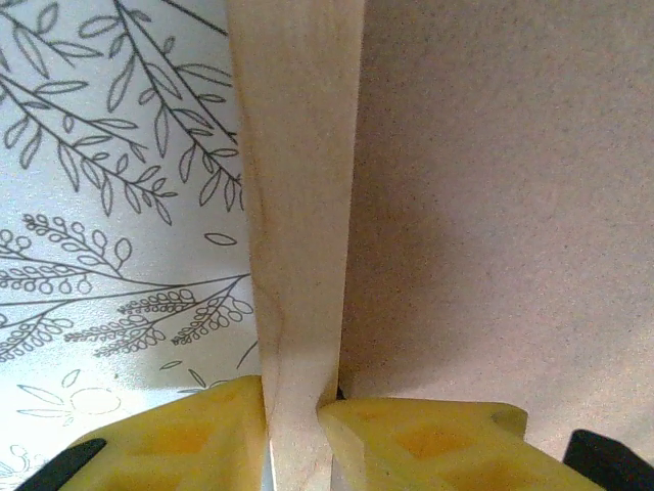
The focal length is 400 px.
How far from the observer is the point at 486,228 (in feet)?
0.255

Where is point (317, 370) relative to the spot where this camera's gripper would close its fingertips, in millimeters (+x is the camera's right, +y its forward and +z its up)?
(-5, -12, 9)

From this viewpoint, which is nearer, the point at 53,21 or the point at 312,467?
the point at 53,21

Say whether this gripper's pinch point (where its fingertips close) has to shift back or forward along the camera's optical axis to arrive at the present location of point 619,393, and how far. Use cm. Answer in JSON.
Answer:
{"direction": "forward", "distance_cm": 2.2}

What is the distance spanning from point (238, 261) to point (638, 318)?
0.098 m

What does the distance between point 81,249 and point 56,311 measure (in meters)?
0.016

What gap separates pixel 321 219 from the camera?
0.215ft

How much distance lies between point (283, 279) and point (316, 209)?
0.014 meters

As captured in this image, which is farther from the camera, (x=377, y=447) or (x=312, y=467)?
(x=312, y=467)

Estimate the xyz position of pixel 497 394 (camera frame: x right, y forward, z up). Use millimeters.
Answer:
(46, 109, -41)

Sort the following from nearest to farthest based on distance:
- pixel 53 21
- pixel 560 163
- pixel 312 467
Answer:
1. pixel 53 21
2. pixel 560 163
3. pixel 312 467

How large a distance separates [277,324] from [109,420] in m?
0.058

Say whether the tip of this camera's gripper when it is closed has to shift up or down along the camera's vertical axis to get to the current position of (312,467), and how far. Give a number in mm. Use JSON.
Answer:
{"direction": "down", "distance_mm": 22}

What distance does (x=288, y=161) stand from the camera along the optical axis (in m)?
0.060

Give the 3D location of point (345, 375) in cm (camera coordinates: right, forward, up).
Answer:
(0.4, 9.5, -3.1)

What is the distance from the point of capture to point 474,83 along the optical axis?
0.205 feet

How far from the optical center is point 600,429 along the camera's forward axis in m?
0.127

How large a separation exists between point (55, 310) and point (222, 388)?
36mm

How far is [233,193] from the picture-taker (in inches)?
2.75

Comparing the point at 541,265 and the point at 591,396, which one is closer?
the point at 541,265

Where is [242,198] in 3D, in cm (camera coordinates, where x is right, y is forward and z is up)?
(-1.6, 7.1, 0.8)

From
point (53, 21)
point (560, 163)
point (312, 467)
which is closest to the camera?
point (53, 21)

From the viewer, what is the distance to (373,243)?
0.076 meters

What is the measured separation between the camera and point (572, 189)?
0.076 metres

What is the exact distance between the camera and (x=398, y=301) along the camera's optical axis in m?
0.084

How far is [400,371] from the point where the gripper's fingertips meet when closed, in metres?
0.016
